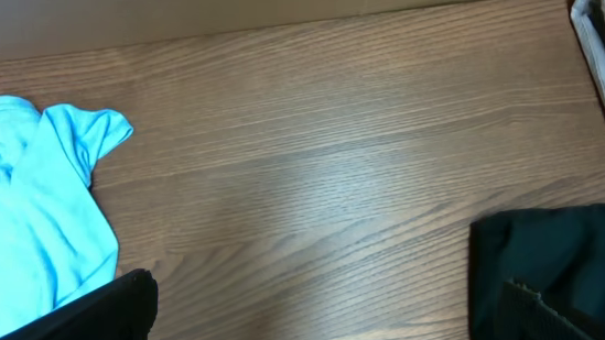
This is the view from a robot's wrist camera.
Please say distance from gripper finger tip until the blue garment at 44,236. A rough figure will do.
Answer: I estimate 15 in.
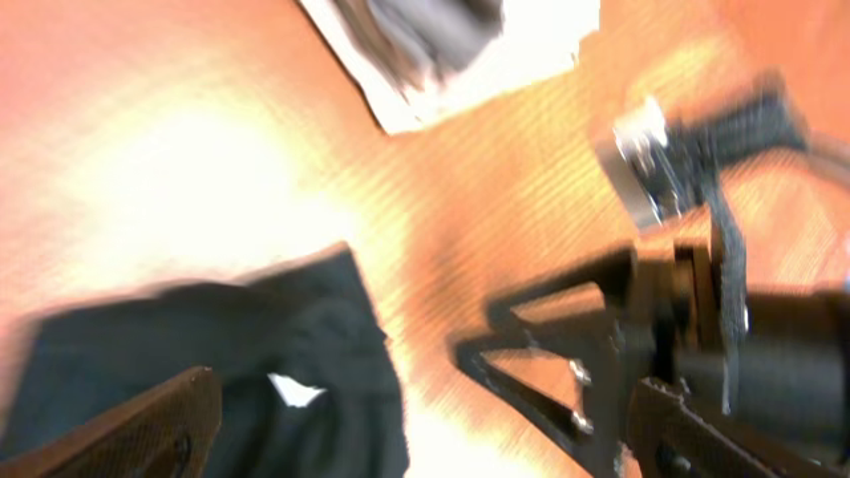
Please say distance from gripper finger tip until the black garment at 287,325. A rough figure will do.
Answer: I estimate 9 in.
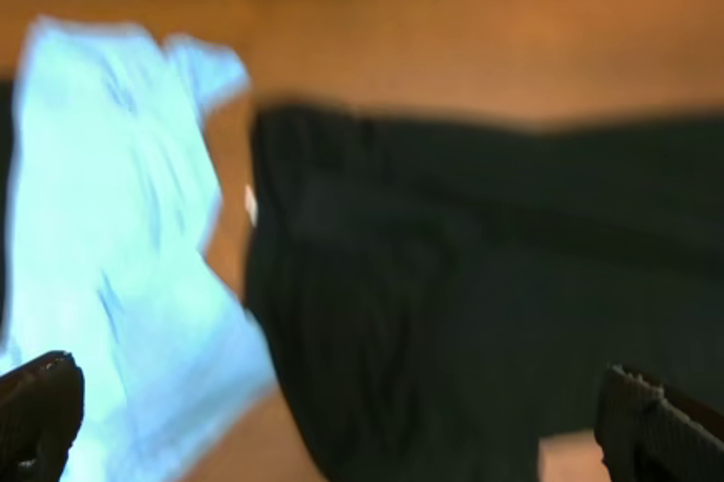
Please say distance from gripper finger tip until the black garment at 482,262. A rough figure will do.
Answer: I estimate 17 in.
